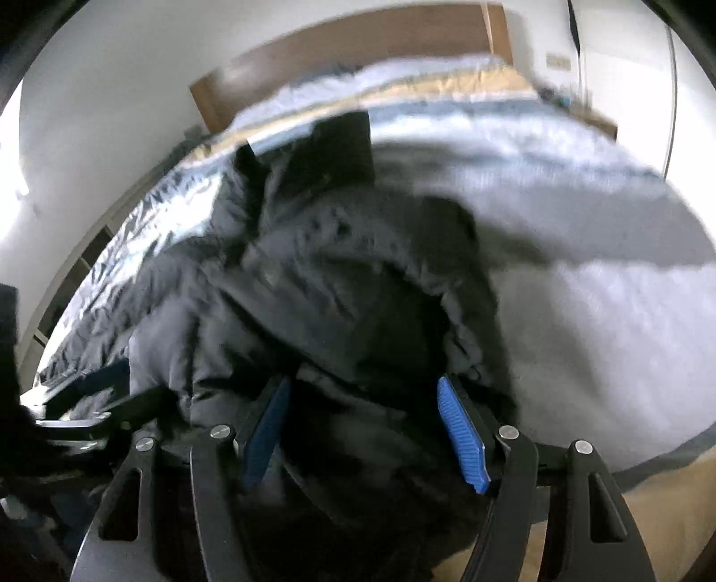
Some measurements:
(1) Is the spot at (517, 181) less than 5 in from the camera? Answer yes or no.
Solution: no
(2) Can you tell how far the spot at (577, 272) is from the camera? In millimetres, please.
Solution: 189 mm
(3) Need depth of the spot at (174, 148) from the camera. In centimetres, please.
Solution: 128.0 cm
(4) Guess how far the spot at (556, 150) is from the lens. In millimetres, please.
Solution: 349 mm
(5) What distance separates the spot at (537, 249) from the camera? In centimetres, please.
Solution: 21.7 cm
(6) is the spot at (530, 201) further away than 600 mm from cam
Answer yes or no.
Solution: no
